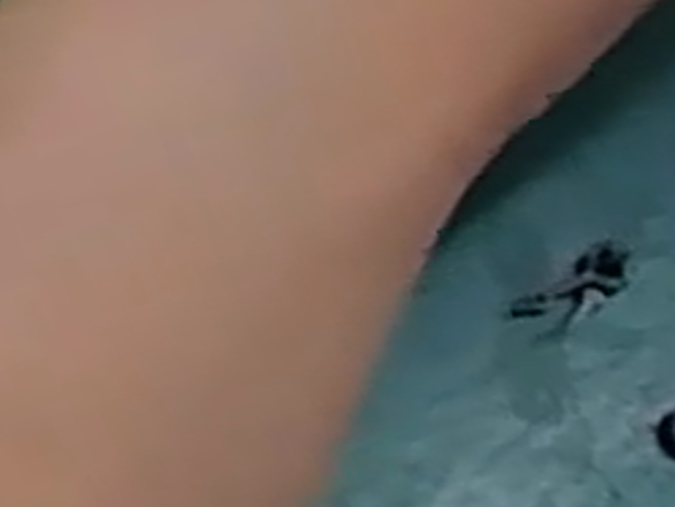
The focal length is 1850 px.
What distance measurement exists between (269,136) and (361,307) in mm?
19

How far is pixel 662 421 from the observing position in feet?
0.84

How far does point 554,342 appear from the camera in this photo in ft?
0.84

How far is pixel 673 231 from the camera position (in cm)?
26.8

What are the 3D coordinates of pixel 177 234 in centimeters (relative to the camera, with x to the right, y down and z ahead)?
(-1.2, -0.1, 13.4)

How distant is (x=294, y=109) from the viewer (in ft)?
0.46

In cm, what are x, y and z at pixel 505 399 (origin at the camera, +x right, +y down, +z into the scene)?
(2.3, 2.0, 25.4)

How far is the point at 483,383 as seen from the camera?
0.26 meters

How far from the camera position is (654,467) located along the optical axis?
25.3 cm

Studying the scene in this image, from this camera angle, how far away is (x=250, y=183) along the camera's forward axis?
0.444 ft

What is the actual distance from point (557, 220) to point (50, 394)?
0.475 feet

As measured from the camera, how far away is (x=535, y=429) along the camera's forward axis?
25.4cm

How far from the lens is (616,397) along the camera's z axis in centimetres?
25.6

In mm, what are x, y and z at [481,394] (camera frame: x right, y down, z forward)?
(19, 19, 254)
